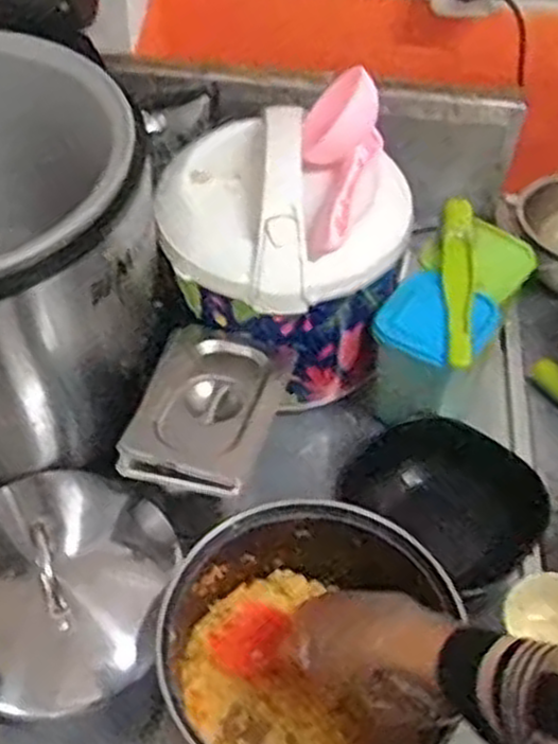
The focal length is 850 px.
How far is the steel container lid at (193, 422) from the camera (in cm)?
78.2
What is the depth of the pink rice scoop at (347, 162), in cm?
80.0
